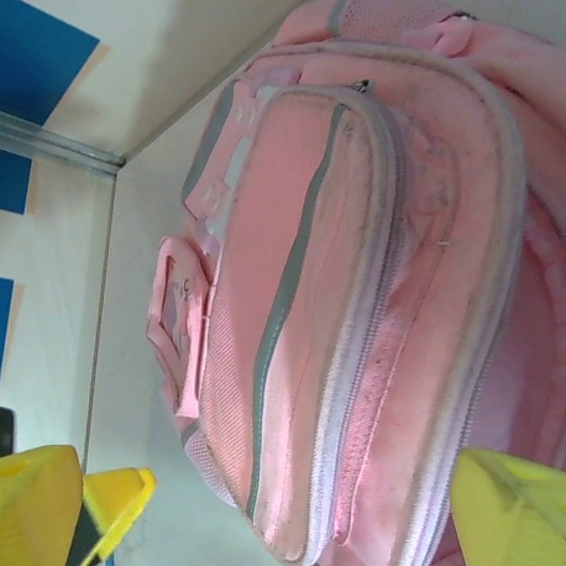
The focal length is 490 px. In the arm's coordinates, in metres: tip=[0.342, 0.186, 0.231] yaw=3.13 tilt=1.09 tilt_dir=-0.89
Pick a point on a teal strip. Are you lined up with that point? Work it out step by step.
Teal strip: pixel (291, 277)
Spot straight below the gripper: (494, 461)
Gap right in the image ≈ -0.068 m
Gap up in the image ≈ 0.072 m
Image right, in the arm's axes = (cos(yaw), sin(yaw)) = (cos(3.13), sin(3.13)) = (-1.000, 0.012)
Image up, in the arm's axes = (-sin(yaw), cos(yaw)) = (-0.012, -1.000)
Move = gap right · image right + gap up · image up = -0.068 · (-1.000, 0.012) + 0.072 · (-0.012, -1.000) = (0.067, -0.073) m
Goal = tip + move = (0.342, 0.186) + (0.067, -0.073) = (0.409, 0.113) m
Length of the move = √(0.067² + (-0.073)²) = 0.099 m
Lined up (within 0.02 m)? 0.099 ≥ 0.02, so no
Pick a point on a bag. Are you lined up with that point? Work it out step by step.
Bag: pixel (405, 277)
Spot straight below the gripper: (494, 461)
Gap right in the image ≈ -0.024 m
Gap up in the image ≈ 0.065 m
Image right, in the arm's axes = (cos(yaw), sin(yaw)) = (cos(3.13), sin(3.13)) = (-1.000, 0.012)
Image up, in the arm's axes = (-sin(yaw), cos(yaw)) = (-0.012, -1.000)
Move = gap right · image right + gap up · image up = -0.024 · (-1.000, 0.012) + 0.065 · (-0.012, -1.000) = (0.023, -0.065) m
Goal = tip + move = (0.342, 0.186) + (0.023, -0.065) = (0.365, 0.121) m
Length of the move = √(0.023² + (-0.065)²) = 0.069 m
Lined up (within 0.02 m)? 0.069 ≥ 0.02, so no
